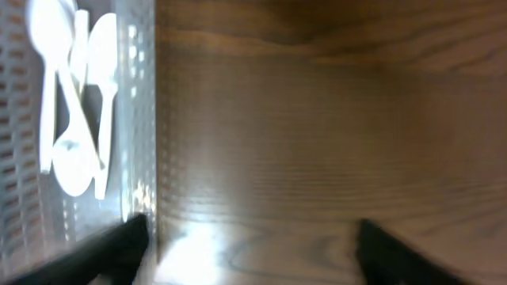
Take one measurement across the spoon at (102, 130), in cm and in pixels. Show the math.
Real size ≈ 16.6 cm
Opposite edges: (101, 17), (104, 196)
Apparent size = sqrt((104 - 101)^2 + (196 - 17)^2) = 179 px
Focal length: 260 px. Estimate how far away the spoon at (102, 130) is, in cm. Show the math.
Distance = focal length * real size / apparent size = 260 * 16.6 / 179 = 24.1 cm
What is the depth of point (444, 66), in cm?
25.5
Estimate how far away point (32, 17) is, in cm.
21.4
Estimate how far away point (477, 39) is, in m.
0.252
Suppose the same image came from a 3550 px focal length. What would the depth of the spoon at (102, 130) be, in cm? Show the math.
Distance = focal length * real size / apparent size = 3550 * 16.6 / 179 = 329.2 cm
